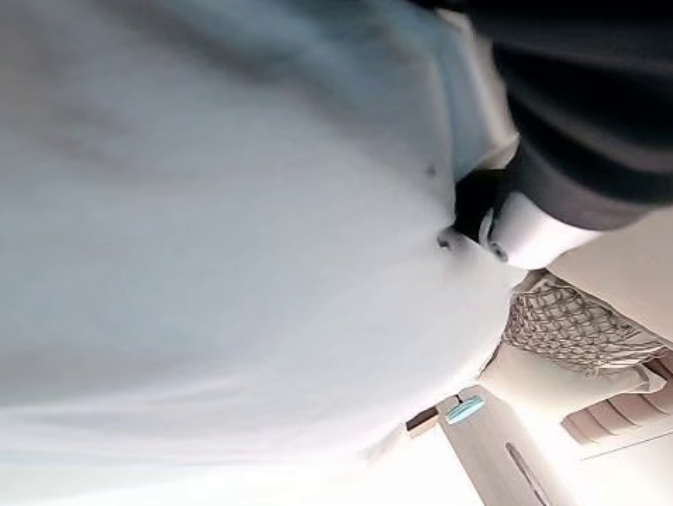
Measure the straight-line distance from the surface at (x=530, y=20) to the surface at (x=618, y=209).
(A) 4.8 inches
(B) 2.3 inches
(B) 2.3 inches

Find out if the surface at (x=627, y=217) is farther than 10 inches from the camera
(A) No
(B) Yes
(A) No

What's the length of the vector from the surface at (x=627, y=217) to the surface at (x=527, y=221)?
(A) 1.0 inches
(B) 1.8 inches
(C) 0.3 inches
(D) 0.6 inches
(A) 1.0 inches

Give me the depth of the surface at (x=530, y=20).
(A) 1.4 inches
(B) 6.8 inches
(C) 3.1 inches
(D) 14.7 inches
(C) 3.1 inches

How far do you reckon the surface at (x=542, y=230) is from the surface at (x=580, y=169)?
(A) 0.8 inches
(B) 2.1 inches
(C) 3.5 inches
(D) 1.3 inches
(D) 1.3 inches

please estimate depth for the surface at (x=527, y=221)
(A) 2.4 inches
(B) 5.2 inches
(B) 5.2 inches

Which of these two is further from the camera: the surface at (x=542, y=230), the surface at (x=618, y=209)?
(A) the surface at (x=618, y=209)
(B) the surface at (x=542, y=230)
(B) the surface at (x=542, y=230)

